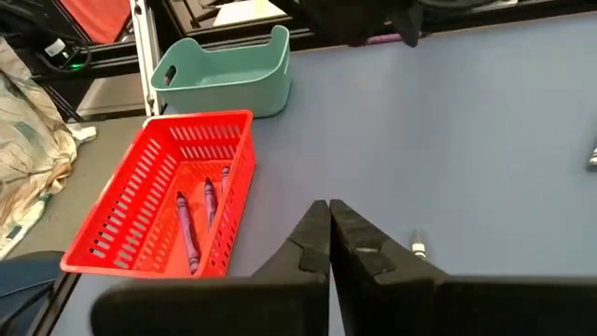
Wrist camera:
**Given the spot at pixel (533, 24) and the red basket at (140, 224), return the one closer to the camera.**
red basket at (140, 224)

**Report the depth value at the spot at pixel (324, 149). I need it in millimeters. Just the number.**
302

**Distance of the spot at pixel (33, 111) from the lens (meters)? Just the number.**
1.589

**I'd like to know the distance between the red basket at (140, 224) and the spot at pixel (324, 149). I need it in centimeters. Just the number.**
18.3

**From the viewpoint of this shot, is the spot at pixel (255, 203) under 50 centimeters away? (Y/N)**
Y

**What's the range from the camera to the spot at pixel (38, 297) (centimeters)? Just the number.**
25.7

